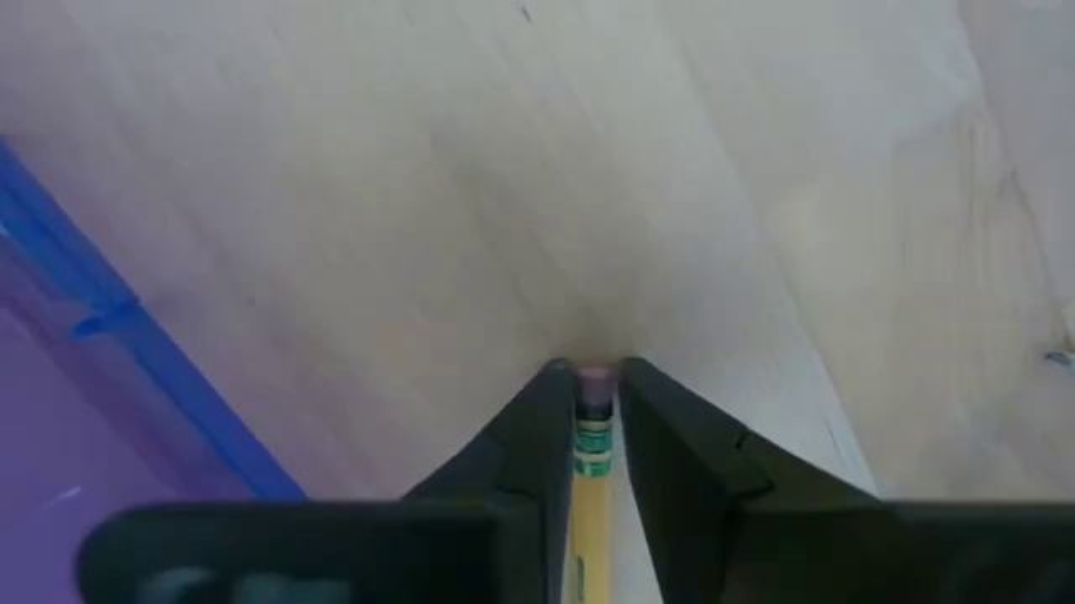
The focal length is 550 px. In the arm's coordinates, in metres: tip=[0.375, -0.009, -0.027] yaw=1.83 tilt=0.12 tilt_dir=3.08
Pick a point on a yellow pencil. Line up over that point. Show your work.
Yellow pencil: at (592, 453)
Where the gripper would land: (589, 394)
Error right in the picture ~ -0.002 m
Error up in the picture ~ -0.003 m
Picture right, in the arm's axes = (cos(yaw), sin(yaw)) = (cos(1.83), sin(1.83)) = (-0.256, 0.967)
Picture up, in the arm's axes = (-sin(yaw), cos(yaw)) = (-0.967, -0.256)
Move = error right * picture right + error up * picture up = -0.002 * (-0.256, 0.967) + (-0.003) * (-0.967, -0.256) = (0.003, -0.001) m
Goal = tip + move = (0.375, -0.009) + (0.003, -0.001) = (0.378, -0.010) m
Length of the move = sqrt(0.003**2 + (-0.001)**2) = 0.003 m
Lined up to begin with (within 0.02 m)? 0.003 < 0.02, so yes
